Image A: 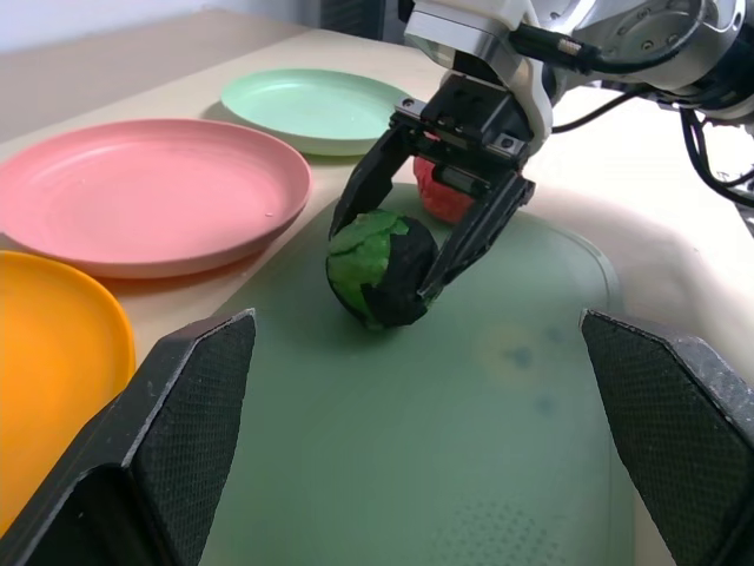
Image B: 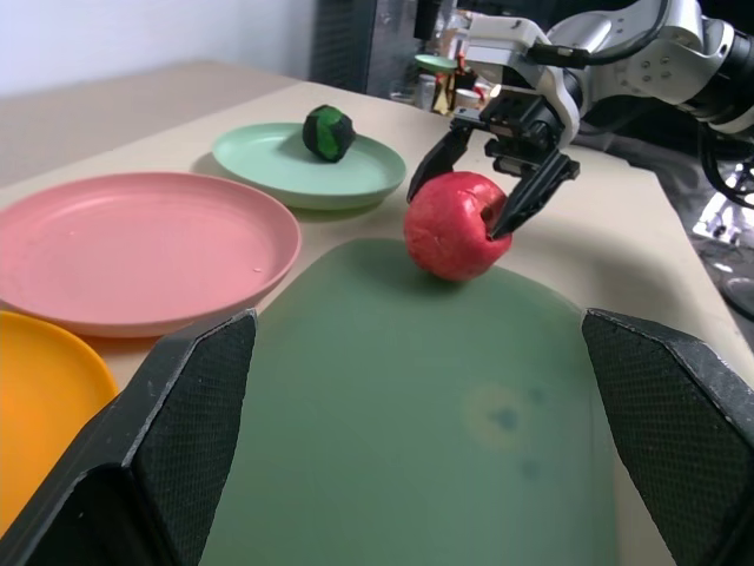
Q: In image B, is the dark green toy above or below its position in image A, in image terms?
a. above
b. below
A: a
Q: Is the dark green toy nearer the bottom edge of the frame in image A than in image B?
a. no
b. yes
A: b
